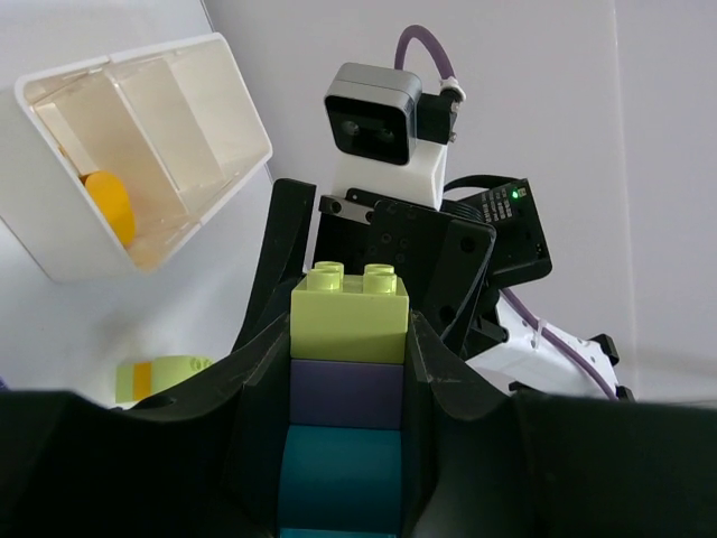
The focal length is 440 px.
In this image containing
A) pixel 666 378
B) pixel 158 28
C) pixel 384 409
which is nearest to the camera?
pixel 384 409

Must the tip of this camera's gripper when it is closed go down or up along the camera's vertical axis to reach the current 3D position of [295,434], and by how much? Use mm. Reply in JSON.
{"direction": "down", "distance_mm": 27}

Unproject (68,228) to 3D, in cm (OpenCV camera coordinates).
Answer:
(-19.8, -3.1, 29.8)

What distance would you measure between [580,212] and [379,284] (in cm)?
71.5

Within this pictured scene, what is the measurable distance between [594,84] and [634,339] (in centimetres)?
46.4

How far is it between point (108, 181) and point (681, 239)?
818 millimetres

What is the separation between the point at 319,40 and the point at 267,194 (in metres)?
0.252

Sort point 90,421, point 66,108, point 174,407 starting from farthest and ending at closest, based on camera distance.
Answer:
point 66,108, point 174,407, point 90,421

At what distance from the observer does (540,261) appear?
0.280m

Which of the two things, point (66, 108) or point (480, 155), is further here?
point (480, 155)

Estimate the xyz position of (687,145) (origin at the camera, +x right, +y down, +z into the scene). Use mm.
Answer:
(492, -191, 651)

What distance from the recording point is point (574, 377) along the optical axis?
16.04 inches

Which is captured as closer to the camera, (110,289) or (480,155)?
(110,289)

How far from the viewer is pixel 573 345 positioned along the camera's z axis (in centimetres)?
42.1

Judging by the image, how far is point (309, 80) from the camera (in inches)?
27.96

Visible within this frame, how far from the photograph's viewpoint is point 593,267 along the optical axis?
30.28 inches

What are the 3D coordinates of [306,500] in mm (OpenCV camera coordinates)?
(-13, 56, 108)

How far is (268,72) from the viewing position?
71.5 centimetres

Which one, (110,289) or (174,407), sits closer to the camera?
(174,407)

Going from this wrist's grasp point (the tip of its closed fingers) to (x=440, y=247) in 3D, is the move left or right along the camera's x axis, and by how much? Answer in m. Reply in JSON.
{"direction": "right", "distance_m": 0.046}

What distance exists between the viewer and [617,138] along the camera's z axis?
2.179ft

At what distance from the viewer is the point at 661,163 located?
66.8cm

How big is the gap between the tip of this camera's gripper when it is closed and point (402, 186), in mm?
105

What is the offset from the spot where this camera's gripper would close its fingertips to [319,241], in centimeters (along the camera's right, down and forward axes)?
(-1.6, -3.5, 10.1)

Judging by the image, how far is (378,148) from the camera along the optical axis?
0.722 ft

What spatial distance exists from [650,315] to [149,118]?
0.846m

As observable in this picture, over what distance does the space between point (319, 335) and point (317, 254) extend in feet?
0.452
